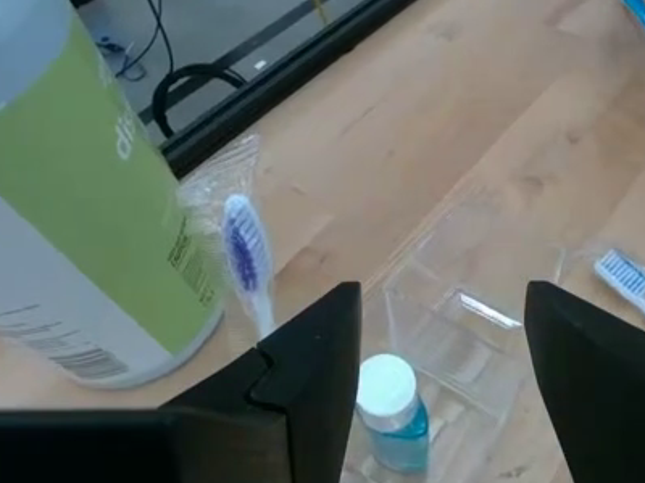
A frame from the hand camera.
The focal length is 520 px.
After turning the image 90 degrees counterclockwise, is the wrapped toothbrush seen at 245,253 below or above the teal white-capped tube seen at 389,398?
a. above
b. below
b. below
To separate the teal white-capped tube seen at 389,398 from the wrapped toothbrush seen at 245,253 by inserting the gripper between them, on which side of the teal white-capped tube seen at 389,398 does it enter in the image, left or right?
a. left
b. right
a. left
